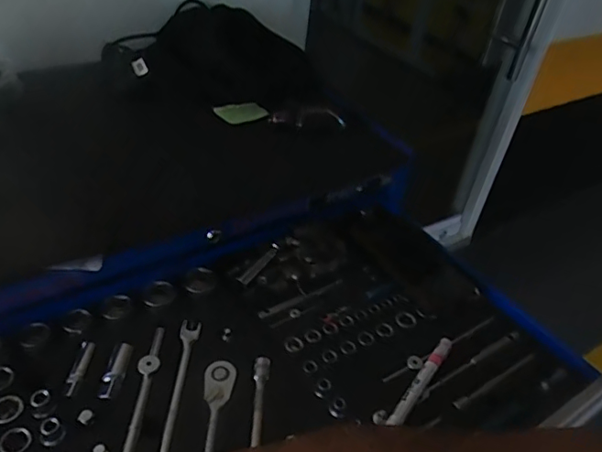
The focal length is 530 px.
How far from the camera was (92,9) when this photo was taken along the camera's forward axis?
0.890 m

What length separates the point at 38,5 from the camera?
0.815m

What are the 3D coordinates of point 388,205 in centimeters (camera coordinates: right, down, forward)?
(13.1, -3.1, 78.2)

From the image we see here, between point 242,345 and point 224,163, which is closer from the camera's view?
point 242,345

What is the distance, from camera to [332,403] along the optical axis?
53.4 centimetres

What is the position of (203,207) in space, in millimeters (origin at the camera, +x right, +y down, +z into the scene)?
(-129, -25, 696)

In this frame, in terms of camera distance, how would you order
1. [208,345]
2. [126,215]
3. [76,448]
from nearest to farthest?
1. [76,448]
2. [208,345]
3. [126,215]

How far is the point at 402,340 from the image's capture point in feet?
1.997

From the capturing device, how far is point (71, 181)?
694mm

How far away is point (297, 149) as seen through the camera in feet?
2.660

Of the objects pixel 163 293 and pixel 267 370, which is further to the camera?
pixel 163 293

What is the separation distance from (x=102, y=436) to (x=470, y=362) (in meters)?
0.398

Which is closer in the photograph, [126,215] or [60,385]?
[60,385]

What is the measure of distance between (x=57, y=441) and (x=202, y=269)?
24.7 cm

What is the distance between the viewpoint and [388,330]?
2.012 feet

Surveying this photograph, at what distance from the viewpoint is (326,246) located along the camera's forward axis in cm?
70.8

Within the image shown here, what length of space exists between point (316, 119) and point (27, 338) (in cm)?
50.1

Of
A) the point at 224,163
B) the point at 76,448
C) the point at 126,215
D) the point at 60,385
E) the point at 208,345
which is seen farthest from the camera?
the point at 224,163

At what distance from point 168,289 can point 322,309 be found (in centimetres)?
19.1

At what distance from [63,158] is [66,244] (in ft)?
0.455

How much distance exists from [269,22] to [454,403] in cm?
81.6

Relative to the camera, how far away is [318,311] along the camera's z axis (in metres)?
0.660

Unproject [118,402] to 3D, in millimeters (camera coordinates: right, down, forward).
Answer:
(-181, 175, 518)
